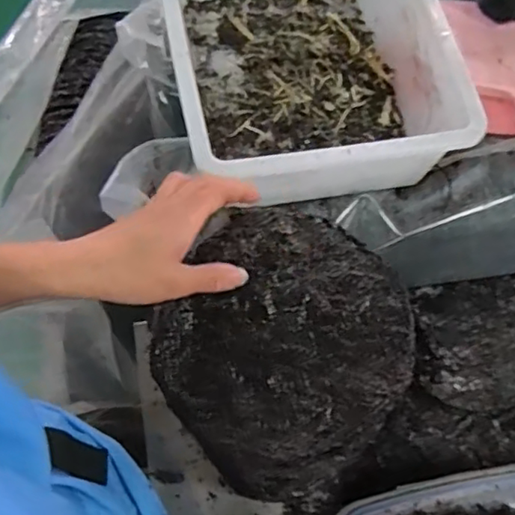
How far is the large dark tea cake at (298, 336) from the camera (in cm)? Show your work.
Edges: (377, 255), (198, 445)
True span ≈ 20.8 cm
Span in pixels = √((377 − 198)² + (445 − 255)²) = 261 px
Focal length ≈ 600 px
Depth = focal length × true span ÷ span in pixels = 600 × 20.8 ÷ 261 = 47.8 cm
